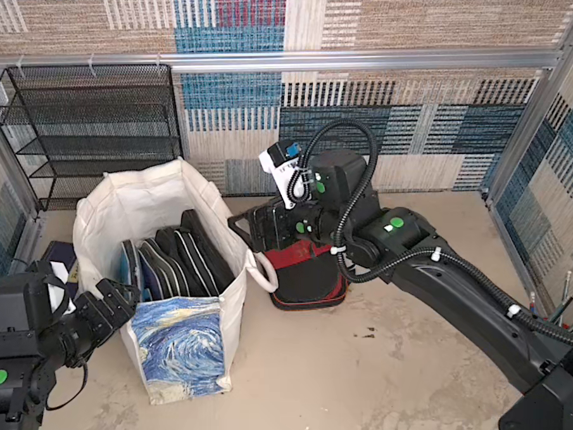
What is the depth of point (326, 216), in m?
0.64
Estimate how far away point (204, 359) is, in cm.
83.2
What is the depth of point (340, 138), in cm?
114.2
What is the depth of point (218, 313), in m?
0.74
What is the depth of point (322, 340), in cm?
98.5
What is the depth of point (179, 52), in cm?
95.9
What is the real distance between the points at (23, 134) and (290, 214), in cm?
74.4
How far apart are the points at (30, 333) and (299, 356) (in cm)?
55.7
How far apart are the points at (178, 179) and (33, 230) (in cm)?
51.5
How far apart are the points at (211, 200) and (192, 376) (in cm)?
31.6
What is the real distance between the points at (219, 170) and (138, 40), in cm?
37.4
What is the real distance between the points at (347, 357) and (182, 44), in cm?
69.9
